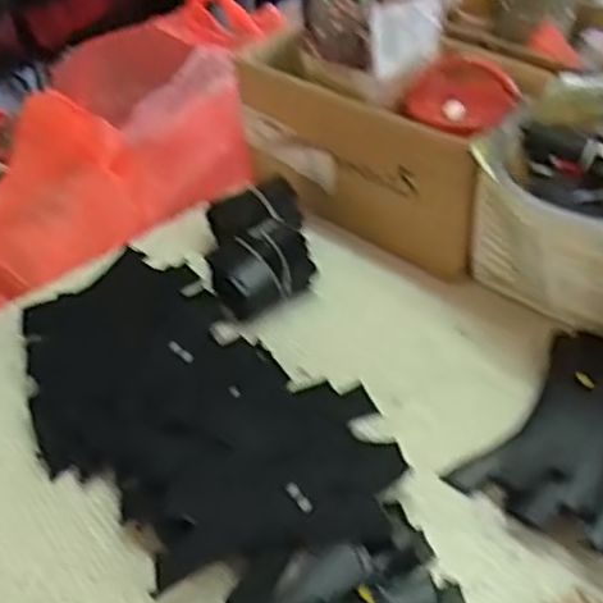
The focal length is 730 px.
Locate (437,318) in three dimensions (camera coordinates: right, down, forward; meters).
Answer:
(0.121, 0.015, 0.657)

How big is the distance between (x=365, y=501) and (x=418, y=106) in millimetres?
363

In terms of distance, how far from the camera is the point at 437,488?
51.8cm

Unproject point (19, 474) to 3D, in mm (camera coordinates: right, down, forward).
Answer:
(-214, 131, 550)

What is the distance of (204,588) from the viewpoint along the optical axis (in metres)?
0.456

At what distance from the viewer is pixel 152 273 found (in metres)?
0.698

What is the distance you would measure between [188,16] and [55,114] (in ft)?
0.731

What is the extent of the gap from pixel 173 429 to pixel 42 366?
0.147 meters

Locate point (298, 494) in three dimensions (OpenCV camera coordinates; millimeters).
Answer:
(-2, 128, 484)

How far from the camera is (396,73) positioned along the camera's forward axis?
0.660 m

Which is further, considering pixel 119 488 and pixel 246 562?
pixel 119 488

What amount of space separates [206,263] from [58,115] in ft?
1.338

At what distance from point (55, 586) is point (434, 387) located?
1.058ft

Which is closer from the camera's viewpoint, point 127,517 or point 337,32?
point 127,517

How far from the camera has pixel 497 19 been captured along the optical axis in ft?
2.507

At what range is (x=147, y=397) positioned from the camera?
1.798 ft

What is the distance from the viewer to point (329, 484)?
19.52 inches

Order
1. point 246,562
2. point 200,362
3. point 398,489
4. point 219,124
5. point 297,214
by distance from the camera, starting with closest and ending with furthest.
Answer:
1. point 246,562
2. point 398,489
3. point 200,362
4. point 297,214
5. point 219,124

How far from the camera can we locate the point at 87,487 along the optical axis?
0.540 meters

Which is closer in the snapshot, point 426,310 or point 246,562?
point 246,562

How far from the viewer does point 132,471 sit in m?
0.516

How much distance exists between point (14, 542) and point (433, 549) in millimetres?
291

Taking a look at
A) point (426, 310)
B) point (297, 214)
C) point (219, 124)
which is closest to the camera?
point (426, 310)
